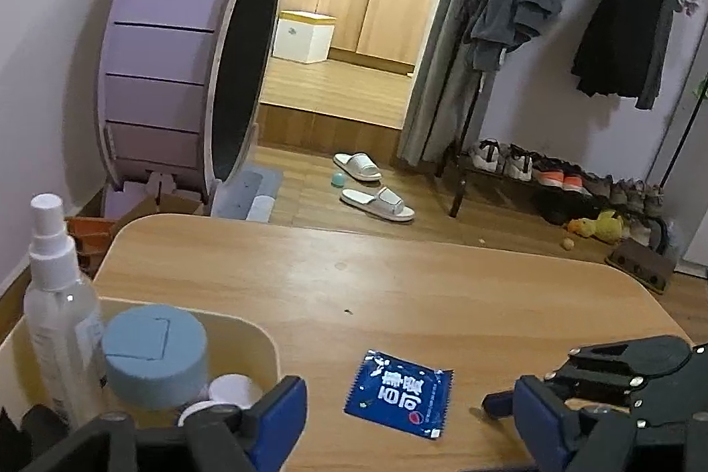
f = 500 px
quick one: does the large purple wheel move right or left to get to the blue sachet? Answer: right
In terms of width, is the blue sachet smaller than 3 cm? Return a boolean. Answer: false
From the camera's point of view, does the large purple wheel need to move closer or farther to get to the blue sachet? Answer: closer
